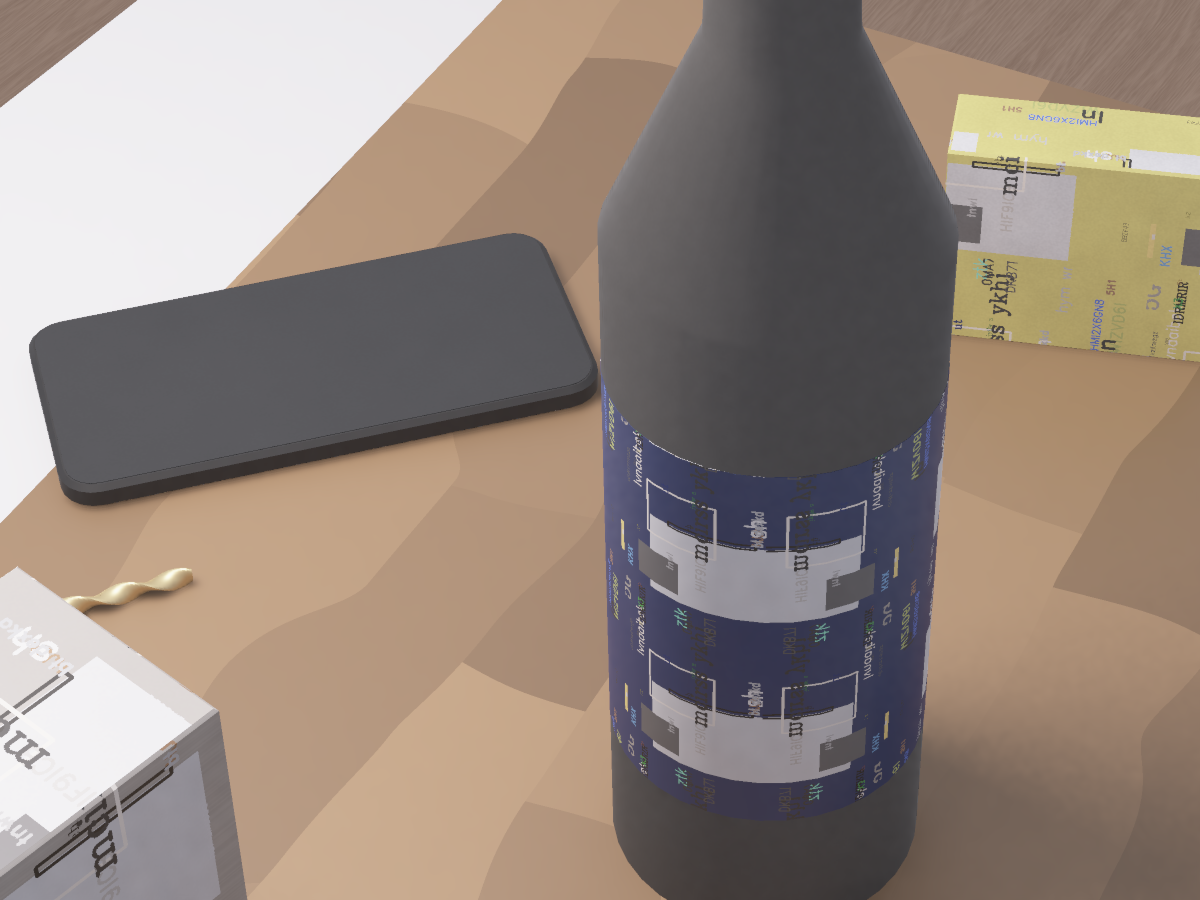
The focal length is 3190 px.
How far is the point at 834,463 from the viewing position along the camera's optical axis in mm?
667

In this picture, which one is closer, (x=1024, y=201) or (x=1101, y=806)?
(x=1101, y=806)

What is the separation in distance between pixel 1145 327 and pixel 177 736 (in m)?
0.361

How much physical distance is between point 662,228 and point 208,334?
0.304 metres

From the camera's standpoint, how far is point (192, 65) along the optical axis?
1.034 metres

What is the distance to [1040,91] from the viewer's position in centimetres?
101.4

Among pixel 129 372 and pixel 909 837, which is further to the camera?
pixel 129 372

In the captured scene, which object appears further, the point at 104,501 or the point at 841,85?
the point at 104,501

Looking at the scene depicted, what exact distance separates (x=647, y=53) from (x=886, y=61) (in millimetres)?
77

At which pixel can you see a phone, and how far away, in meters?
(308, 368), 0.911 meters

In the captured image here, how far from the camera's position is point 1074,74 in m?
2.273

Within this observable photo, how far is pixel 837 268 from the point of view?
0.639 meters

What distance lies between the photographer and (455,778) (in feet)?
2.647

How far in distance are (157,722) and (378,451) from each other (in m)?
0.241

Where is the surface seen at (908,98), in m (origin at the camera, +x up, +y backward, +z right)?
(0.112, -1.012, 0.098)

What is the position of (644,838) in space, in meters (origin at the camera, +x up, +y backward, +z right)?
(-0.094, -0.770, 0.011)

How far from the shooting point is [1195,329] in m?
0.908

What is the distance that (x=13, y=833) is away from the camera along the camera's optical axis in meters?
0.643
